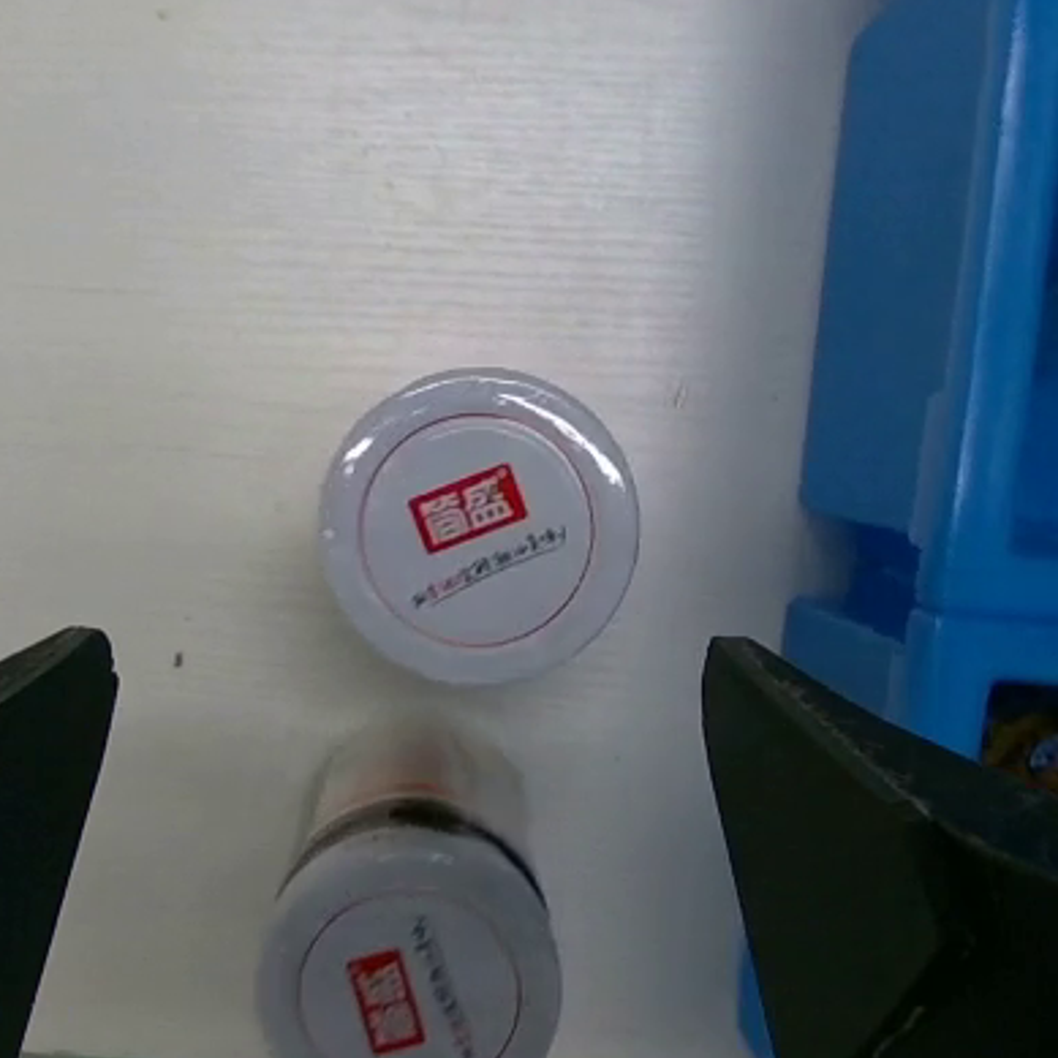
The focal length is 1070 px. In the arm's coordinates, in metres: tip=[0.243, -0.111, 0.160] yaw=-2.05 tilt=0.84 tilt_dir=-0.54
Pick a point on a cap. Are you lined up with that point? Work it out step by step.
Cap: at (480, 515)
Going straight down, the gripper lands at: (397, 614)
Offset right in the picture ≈ 0.015 m
Offset up in the picture ≈ 0.018 m
Picture right, in the arm's axes = (cos(yaw), sin(yaw)) = (cos(-2.05), sin(-2.05)) = (-0.461, -0.887)
Picture up, in the arm's axes = (-sin(yaw), cos(yaw)) = (0.887, -0.461)
Move = offset right × picture right + offset up × picture up = 0.015 × (-0.461, -0.887) + 0.018 × (0.887, -0.461) = (0.009, -0.022) m
Goal = tip + move = (0.243, -0.111) + (0.009, -0.022) = (0.252, -0.133) m
Length of the move = √(0.009² + (-0.022)²) = 0.024 m
Lined up (within 0.02 m)? 0.024 ≥ 0.02, so no
